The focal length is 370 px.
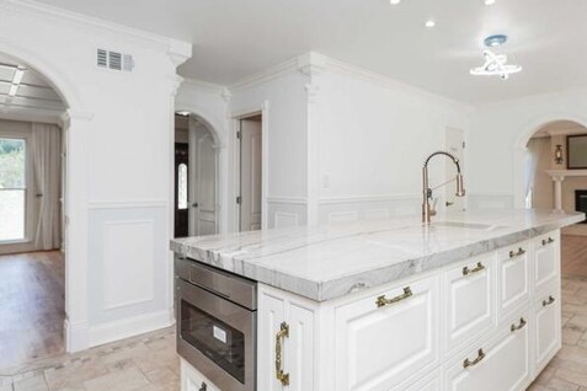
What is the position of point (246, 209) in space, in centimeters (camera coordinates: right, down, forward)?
(-60, 18, 499)

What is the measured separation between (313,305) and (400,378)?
0.48 meters

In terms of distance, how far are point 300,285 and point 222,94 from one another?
4219mm

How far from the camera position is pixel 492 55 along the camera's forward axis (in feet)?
9.93

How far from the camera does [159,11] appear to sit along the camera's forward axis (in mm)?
2834

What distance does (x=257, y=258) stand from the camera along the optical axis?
4.11 feet

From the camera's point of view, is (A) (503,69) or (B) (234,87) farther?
(B) (234,87)

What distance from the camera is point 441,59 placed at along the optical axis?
12.1 ft

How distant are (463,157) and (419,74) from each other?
2.23m

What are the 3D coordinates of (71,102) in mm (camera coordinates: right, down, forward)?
(-1671, -715, 2969)

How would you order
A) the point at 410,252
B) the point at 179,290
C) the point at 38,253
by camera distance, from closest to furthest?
the point at 410,252
the point at 179,290
the point at 38,253

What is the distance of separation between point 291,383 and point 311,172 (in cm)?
276

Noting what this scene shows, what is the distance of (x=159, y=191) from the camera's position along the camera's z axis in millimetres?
3402

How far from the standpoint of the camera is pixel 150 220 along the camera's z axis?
3.36 meters

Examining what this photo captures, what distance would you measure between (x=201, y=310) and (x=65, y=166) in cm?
222

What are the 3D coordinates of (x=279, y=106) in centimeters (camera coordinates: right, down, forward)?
(-14, -99, 408)

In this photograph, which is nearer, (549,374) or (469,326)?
(469,326)

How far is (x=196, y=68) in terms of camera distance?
13.5 feet

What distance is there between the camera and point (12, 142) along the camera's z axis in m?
7.08

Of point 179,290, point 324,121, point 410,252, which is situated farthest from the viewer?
point 324,121

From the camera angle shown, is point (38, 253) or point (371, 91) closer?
point (371, 91)

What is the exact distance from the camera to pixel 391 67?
13.0 feet

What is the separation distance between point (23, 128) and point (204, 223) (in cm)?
426
